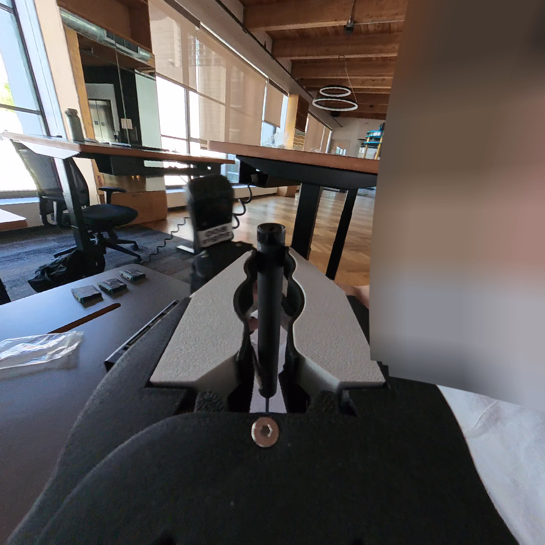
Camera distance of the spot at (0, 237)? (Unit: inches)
Looks like 90.7 inches.
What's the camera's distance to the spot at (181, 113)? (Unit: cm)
399.2 centimetres or so.
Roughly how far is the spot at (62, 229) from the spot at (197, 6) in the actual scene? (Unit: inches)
The distance is about 148.4 inches.
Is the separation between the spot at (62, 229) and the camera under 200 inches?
Yes.
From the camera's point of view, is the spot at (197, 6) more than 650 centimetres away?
No.
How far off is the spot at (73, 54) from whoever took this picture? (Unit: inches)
The camera is 83.1 inches from the spot at (73, 54).
